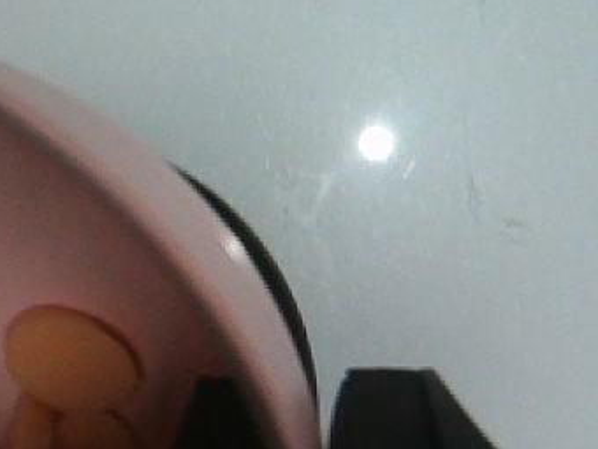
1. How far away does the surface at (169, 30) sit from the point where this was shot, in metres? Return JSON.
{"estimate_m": 0.39}
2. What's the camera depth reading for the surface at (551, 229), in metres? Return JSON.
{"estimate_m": 0.35}
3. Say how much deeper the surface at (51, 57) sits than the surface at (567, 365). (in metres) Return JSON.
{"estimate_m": 0.06}
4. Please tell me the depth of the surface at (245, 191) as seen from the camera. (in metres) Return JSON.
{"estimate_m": 0.36}
